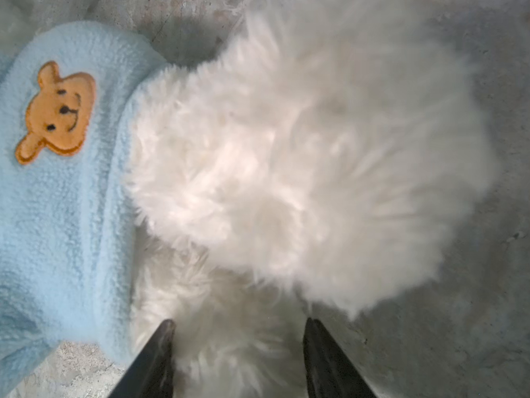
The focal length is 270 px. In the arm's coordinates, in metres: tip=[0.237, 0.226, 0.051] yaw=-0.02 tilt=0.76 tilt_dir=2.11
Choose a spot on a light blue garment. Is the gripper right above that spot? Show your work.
Light blue garment: at (41, 224)
Where the gripper would land: (236, 334)
Offset right in the picture ≈ -0.065 m
Offset up in the picture ≈ 0.036 m
Picture right, in the arm's axes = (cos(yaw), sin(yaw)) = (cos(-0.02), sin(-0.02)) = (1.000, -0.020)
Picture up, in the arm's axes = (-sin(yaw), cos(yaw)) = (0.020, 1.000)
Move = offset right × picture right + offset up × picture up = -0.065 × (1.000, -0.020) + 0.036 × (0.020, 1.000) = (-0.064, 0.037) m
Goal = tip + move = (0.237, 0.226) + (-0.064, 0.037) = (0.173, 0.263) m
Length of the move = √((-0.064)² + 0.037²) = 0.074 m
Lined up (within 0.02 m)? 0.074 ≥ 0.02, so no
